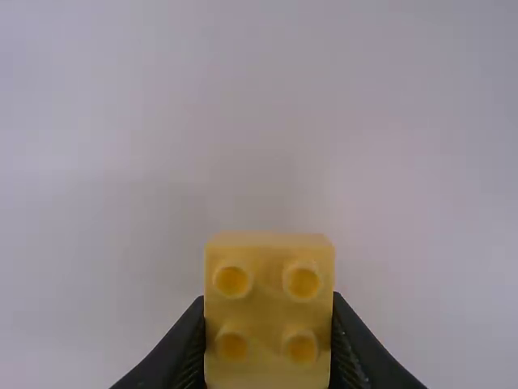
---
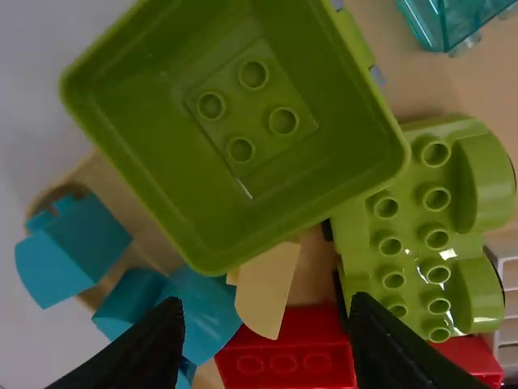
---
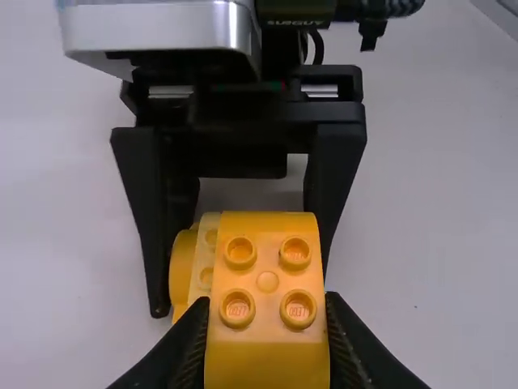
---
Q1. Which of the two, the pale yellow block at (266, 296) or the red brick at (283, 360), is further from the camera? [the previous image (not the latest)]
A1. Probably the red brick.

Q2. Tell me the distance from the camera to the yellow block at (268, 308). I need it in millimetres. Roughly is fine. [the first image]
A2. Looks like 77 mm.

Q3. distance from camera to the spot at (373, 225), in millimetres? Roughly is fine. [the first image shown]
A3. Around 141 mm.

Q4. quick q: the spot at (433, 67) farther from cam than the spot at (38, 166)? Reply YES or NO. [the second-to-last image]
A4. NO

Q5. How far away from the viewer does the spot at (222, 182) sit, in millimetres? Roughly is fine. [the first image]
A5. Somewhere near 143 mm.

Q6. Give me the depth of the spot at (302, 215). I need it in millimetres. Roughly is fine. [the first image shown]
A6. About 142 mm.

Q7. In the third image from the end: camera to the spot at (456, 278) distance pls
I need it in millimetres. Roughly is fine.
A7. The camera is 141 mm from the spot at (456, 278).

